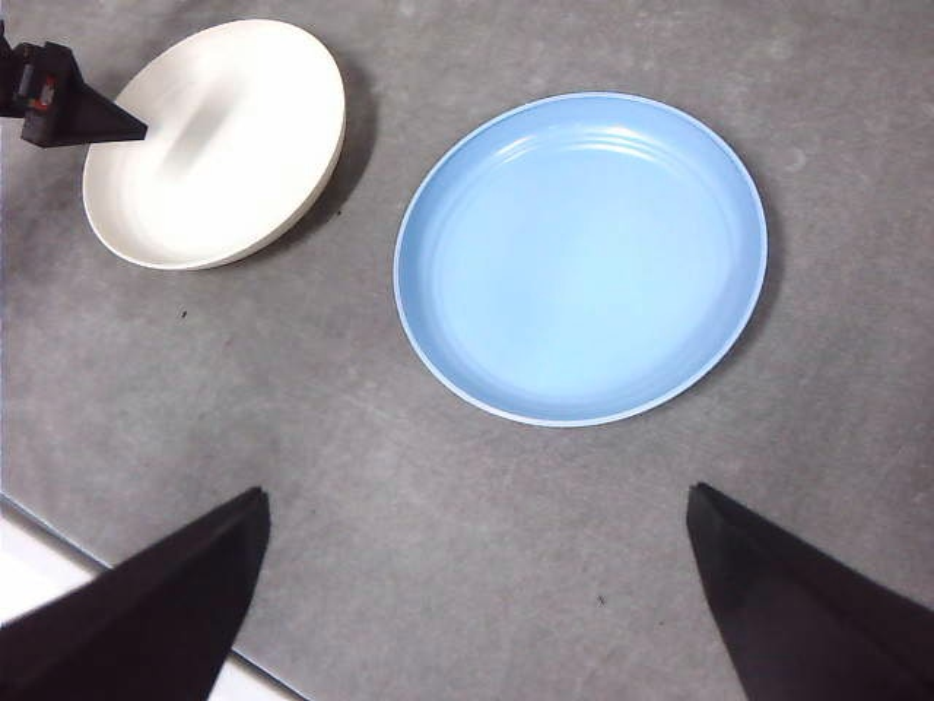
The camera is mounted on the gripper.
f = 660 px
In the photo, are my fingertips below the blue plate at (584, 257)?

yes

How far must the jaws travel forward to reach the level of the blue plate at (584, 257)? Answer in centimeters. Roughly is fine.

27

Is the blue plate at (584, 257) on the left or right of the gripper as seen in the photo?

right

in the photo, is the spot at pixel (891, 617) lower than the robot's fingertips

yes

